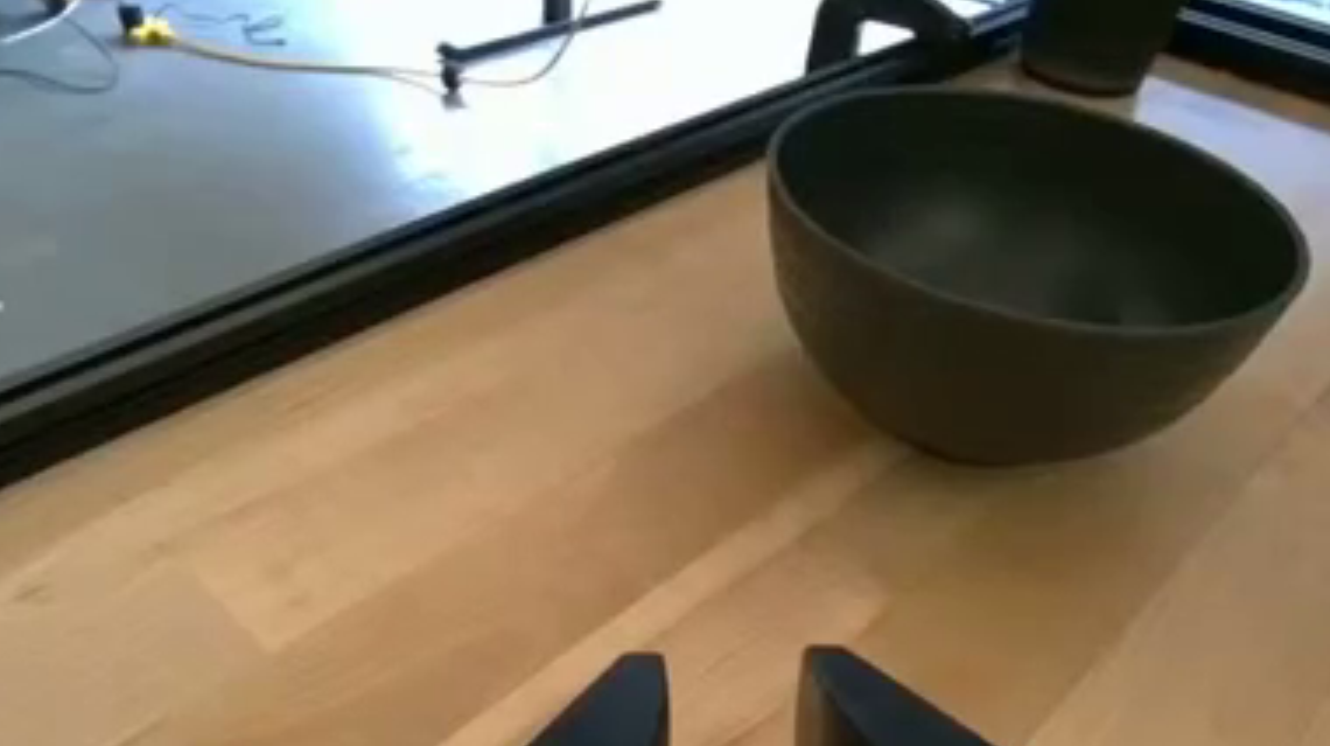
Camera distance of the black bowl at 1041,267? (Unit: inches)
15.3 in.
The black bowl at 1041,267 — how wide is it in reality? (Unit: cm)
14.3 cm.
